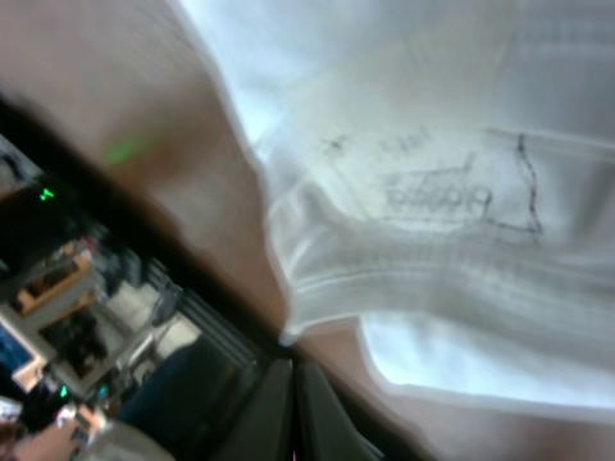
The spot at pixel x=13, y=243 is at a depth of 0.319 m.
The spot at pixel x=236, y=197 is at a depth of 0.261 m.
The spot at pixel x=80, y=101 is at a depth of 0.299 m.
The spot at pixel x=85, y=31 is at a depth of 0.247 m.
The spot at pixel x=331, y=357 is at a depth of 0.311 m.
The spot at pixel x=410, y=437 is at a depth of 0.313 m.
